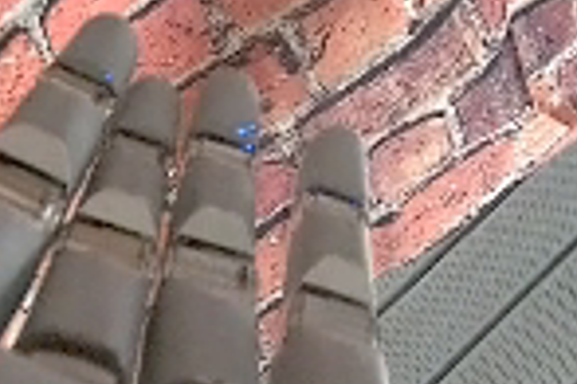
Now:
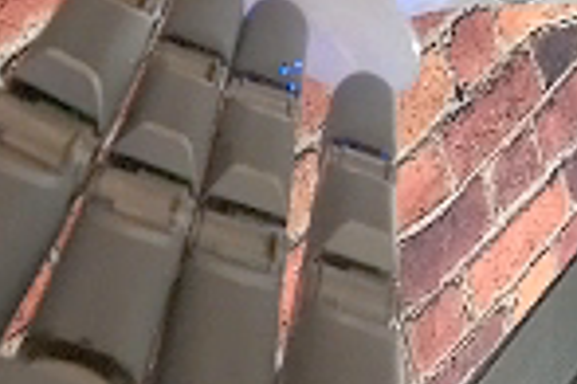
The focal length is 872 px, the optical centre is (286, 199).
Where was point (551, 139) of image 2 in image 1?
out of view
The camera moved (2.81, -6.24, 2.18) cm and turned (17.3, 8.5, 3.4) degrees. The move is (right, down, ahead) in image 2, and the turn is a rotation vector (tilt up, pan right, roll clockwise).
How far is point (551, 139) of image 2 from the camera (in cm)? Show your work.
Same point in image 1: out of view, so can't triangulate
Estimated depth ≈ 101.1 cm
